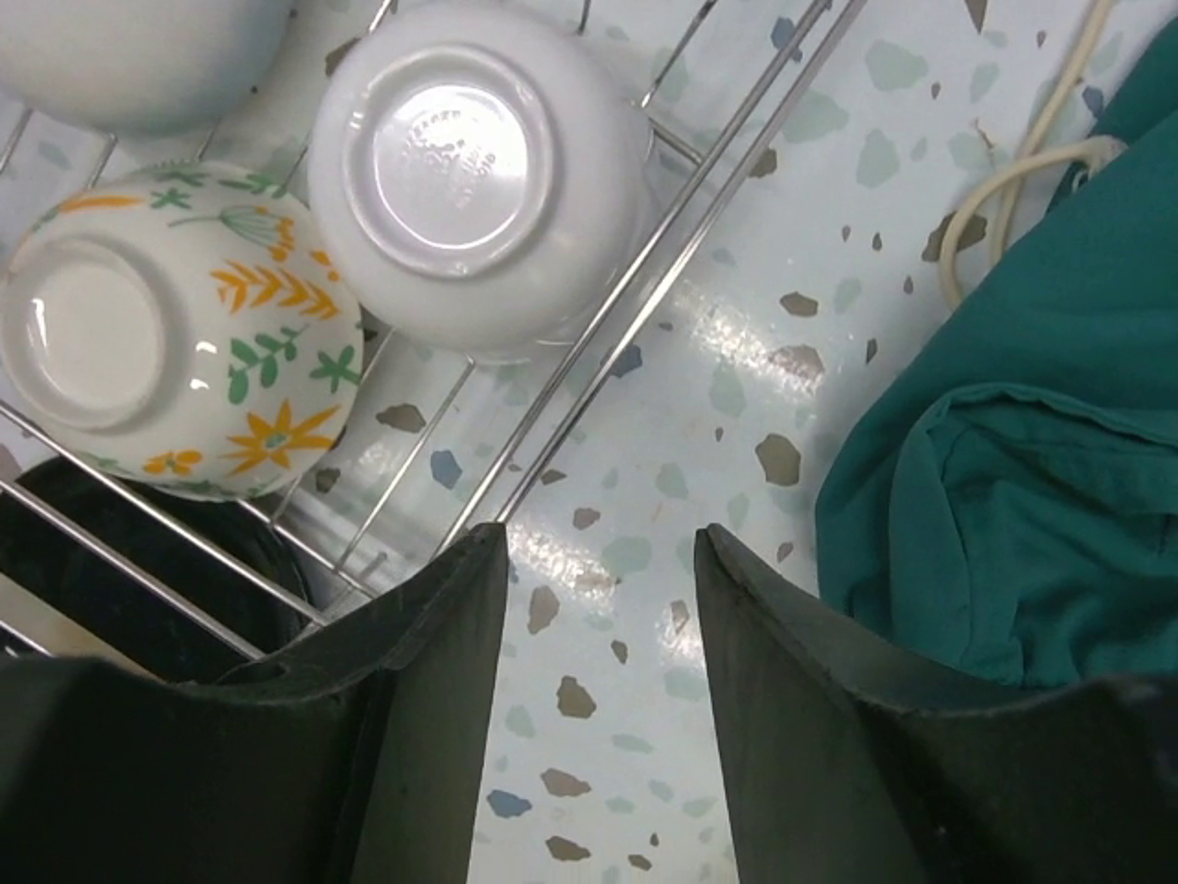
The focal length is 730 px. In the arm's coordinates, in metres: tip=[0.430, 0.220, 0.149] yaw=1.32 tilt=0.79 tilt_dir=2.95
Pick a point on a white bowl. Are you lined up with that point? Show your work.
White bowl: pixel (475, 174)
Spot straight below the gripper: (621, 468)
Gap right in the picture ≈ -0.036 m
Gap up in the picture ≈ 0.088 m
Picture right, in the arm's axes = (cos(yaw), sin(yaw)) = (cos(1.32), sin(1.32)) = (0.248, 0.969)
Picture up, in the arm's axes = (-sin(yaw), cos(yaw)) = (-0.969, 0.248)
Move = gap right * picture right + gap up * picture up = -0.036 * (0.248, 0.969) + 0.088 * (-0.969, 0.248) = (-0.094, -0.013) m
Target = tip + move = (0.430, 0.220) + (-0.094, -0.013) = (0.336, 0.207) m
Length of the move = sqrt((-0.094)^2 + (-0.013)^2) = 0.095 m
Lined up (within 0.02 m)? 0.095 >= 0.02, so no
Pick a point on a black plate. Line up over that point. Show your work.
Black plate: pixel (43, 560)
Spot straight below the gripper: (621, 468)
Gap right in the picture ≈ -0.235 m
Gap up in the picture ≈ -0.038 m
Picture right, in the arm's axes = (cos(yaw), sin(yaw)) = (cos(1.32), sin(1.32)) = (0.248, 0.969)
Picture up, in the arm's axes = (-sin(yaw), cos(yaw)) = (-0.969, 0.248)
Move = gap right * picture right + gap up * picture up = -0.235 * (0.248, 0.969) + (-0.038) * (-0.969, 0.248) = (-0.021, -0.237) m
Target = tip + move = (0.430, 0.220) + (-0.021, -0.237) = (0.409, -0.017) m
Length of the move = sqrt((-0.021)^2 + (-0.237)^2) = 0.238 m
Lined up to begin with (within 0.02 m)? 0.238 >= 0.02, so no
